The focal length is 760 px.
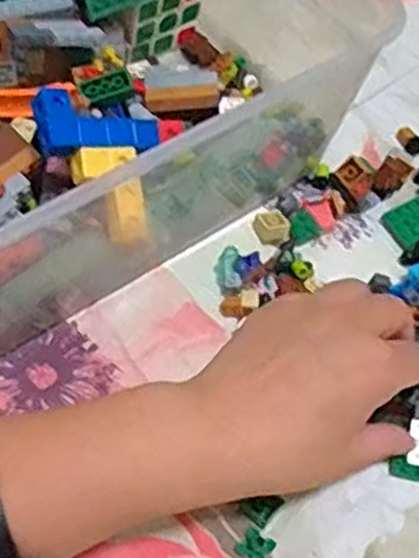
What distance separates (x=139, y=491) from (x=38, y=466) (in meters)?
0.042

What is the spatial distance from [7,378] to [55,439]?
106 mm

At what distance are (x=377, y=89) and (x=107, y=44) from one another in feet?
0.634

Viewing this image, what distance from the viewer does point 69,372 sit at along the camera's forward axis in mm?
406

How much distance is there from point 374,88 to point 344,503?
0.301 metres

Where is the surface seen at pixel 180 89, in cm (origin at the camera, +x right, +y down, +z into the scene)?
(-2.0, -12.3, 50.7)

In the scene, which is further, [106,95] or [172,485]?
[106,95]

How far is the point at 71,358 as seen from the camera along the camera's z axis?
41.1cm

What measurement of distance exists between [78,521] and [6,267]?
0.159 m

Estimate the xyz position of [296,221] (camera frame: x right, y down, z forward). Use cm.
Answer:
(5.3, -3.5, 48.4)

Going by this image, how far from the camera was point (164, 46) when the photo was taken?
1.762 ft

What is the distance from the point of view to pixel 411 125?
1.787 ft

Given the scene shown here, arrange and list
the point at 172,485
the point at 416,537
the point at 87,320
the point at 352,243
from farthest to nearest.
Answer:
the point at 352,243 → the point at 87,320 → the point at 416,537 → the point at 172,485

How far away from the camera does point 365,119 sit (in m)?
0.541

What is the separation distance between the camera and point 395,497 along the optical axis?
0.395 m

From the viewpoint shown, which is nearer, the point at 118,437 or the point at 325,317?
the point at 118,437

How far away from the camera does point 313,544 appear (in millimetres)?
375

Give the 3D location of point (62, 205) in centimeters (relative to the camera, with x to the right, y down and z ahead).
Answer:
(-6.3, -3.1, 32.3)

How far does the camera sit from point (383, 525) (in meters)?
0.385

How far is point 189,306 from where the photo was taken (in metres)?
0.438

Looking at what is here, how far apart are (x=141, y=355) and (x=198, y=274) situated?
0.209 feet

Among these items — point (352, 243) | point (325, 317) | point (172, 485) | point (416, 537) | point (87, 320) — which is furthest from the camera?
point (352, 243)

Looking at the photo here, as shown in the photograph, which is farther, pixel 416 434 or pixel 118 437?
pixel 416 434
